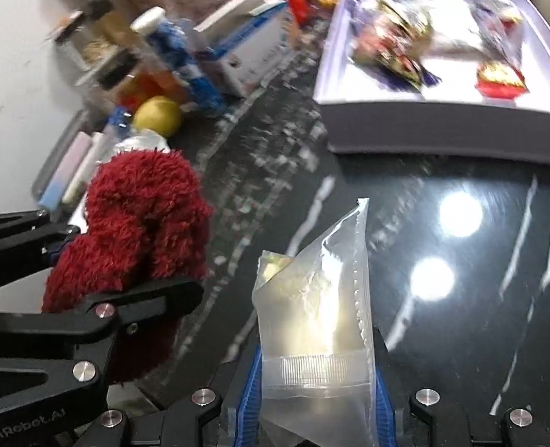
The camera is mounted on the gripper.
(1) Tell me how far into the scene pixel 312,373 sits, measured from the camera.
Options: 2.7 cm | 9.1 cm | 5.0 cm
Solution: 9.1 cm
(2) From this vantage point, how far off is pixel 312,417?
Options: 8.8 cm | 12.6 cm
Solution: 8.8 cm
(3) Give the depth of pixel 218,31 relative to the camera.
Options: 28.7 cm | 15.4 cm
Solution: 28.7 cm
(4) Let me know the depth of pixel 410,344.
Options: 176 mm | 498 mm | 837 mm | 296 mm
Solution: 176 mm
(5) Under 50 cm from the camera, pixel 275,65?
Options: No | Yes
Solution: Yes
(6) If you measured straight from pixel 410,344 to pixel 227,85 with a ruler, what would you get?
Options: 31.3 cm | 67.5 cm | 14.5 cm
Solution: 31.3 cm
